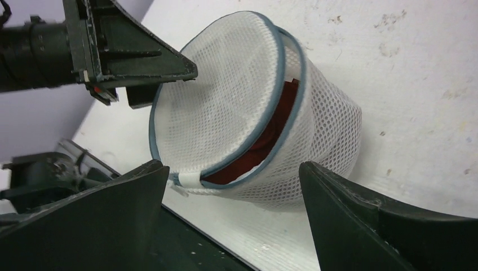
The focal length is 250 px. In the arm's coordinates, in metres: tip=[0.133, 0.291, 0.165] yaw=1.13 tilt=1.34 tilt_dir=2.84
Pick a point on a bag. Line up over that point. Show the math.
Bag: pixel (256, 118)
Spot straight below the gripper: (251, 175)
Gap right in the picture: about 0.006 m
Gap up in the picture: about 0.041 m
Picture right, in the arm's axes = (cos(yaw), sin(yaw)) = (cos(1.13), sin(1.13)) = (0.427, 0.904)
Picture up, in the arm's axes = (-sin(yaw), cos(yaw)) = (-0.904, 0.427)
Move = gap right * picture right + gap up * picture up = 0.006 * (0.427, 0.904) + 0.041 * (-0.904, 0.427) = (-0.035, 0.023) m
Target = tip + move = (0.133, 0.291) + (-0.035, 0.023) = (0.098, 0.314) m
Length of the move = sqrt((-0.035)^2 + 0.023^2) = 0.042 m
Lined up before the move (within 0.02 m)? 0.042 >= 0.02, so no
